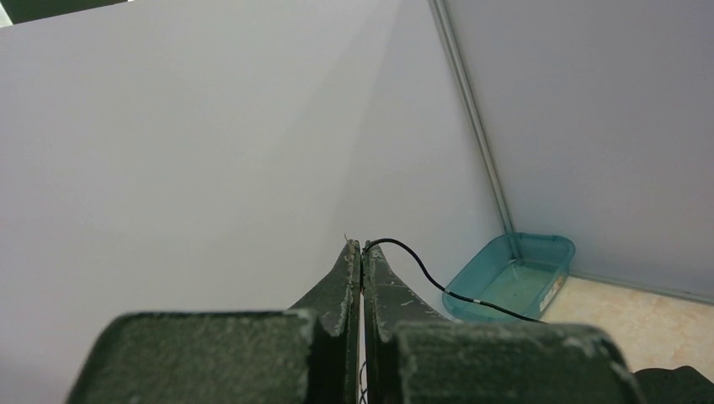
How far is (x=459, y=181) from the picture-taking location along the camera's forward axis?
1021 mm

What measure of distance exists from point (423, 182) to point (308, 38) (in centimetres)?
43.8

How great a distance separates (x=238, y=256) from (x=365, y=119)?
15.94 inches

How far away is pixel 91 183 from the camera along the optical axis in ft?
1.798

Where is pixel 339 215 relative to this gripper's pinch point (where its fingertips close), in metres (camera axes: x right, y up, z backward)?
(-0.051, -0.012, -0.658)

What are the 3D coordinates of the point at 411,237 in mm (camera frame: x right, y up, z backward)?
(123, -92, -932)

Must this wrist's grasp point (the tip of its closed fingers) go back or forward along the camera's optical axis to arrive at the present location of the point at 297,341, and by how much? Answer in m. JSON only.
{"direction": "back", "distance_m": 0.111}

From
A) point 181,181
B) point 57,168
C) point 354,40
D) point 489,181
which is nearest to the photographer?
point 57,168

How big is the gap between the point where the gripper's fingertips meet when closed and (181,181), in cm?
56.7

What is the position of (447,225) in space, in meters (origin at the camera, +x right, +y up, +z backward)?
(0.233, -0.064, -1.005)

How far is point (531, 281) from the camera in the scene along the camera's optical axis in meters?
1.010

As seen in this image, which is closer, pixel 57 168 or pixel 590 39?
pixel 57 168

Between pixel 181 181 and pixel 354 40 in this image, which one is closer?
pixel 181 181

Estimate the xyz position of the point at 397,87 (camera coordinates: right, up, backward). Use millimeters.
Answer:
(84, 277, -876)

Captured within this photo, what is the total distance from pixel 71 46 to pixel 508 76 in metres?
0.881

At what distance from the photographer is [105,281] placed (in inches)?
22.36

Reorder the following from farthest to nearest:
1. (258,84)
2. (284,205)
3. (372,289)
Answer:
1. (284,205)
2. (258,84)
3. (372,289)

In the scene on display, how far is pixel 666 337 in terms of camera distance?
28.05 inches

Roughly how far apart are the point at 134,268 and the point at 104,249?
0.173 ft

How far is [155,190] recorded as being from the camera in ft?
1.964

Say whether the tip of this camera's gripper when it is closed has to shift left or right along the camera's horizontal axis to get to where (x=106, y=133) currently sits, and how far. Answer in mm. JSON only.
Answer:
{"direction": "left", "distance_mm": 395}

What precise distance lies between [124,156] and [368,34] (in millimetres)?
555

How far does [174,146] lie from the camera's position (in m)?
0.610

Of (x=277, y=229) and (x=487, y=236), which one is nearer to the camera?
(x=277, y=229)

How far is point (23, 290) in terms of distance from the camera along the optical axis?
513 mm

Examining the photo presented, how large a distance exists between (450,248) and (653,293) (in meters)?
0.468

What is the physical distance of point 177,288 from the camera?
62.9 cm
